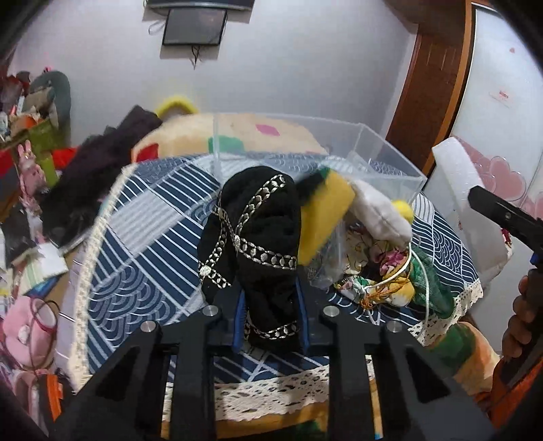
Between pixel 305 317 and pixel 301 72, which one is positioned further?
pixel 301 72

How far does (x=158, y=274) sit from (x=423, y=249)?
1.058ft

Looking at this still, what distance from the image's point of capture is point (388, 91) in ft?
5.567

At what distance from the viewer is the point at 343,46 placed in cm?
127.2

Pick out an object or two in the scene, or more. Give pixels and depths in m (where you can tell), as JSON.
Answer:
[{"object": "white plush toy", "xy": [379, 213], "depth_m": 0.149}, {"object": "yellow sponge", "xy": [322, 220], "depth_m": 0.124}, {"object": "white foam block", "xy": [465, 190]}, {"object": "blue-and-white patterned cloth", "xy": [142, 244], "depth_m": 0.178}, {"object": "clear plastic box", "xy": [383, 152]}]

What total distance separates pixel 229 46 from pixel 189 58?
0.293 metres

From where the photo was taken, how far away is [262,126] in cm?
28.5

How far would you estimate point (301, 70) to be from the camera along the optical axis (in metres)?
1.363

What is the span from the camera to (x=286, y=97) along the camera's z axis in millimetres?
1497

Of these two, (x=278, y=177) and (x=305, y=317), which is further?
(x=278, y=177)

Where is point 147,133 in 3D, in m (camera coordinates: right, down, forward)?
(-0.449, -0.309, 0.610)

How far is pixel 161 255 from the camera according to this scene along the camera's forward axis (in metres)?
0.174

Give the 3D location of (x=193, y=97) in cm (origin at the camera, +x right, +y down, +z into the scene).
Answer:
(-56.8, -88.4, 125.1)

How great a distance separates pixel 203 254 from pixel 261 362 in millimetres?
85

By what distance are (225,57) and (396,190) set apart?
151.1 centimetres

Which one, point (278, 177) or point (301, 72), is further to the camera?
point (301, 72)

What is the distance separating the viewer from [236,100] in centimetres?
138.8

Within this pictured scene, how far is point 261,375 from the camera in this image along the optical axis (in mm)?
112
